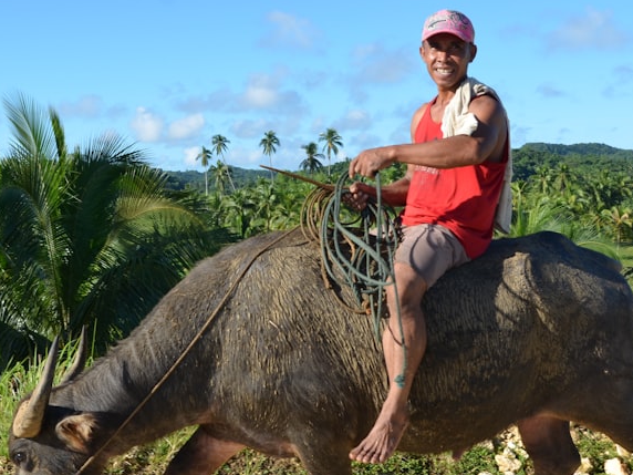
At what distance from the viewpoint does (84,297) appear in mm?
12730

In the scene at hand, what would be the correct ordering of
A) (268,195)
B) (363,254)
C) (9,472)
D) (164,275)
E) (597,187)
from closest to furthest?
(363,254)
(9,472)
(164,275)
(268,195)
(597,187)

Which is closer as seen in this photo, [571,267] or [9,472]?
[571,267]

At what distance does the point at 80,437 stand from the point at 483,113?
90.3 inches

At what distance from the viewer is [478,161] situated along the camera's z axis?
4.09 m

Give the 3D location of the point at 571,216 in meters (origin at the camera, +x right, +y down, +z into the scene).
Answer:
(5.07, -0.42, 19.18)

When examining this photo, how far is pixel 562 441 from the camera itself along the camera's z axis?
16.3 feet

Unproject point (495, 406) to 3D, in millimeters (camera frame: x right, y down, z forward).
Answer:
(821, 781, 4384)

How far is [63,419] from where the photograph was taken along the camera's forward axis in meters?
4.19

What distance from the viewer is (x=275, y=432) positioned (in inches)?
166

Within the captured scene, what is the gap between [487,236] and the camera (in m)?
4.50

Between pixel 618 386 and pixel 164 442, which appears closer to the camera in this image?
pixel 618 386

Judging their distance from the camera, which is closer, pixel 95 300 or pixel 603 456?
pixel 603 456

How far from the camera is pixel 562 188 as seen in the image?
79891 mm

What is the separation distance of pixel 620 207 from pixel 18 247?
66.0 meters

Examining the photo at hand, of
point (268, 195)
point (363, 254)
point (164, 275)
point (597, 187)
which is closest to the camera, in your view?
point (363, 254)

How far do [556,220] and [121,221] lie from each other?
8.05m

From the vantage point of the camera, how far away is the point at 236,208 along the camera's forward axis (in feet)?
170

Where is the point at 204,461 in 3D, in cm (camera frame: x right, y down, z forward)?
(-56, 111, 460)

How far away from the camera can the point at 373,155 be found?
4.15 meters

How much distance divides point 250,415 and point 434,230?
1180 millimetres

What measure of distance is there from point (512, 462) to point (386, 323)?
2.37m

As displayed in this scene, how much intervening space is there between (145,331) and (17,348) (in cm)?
890
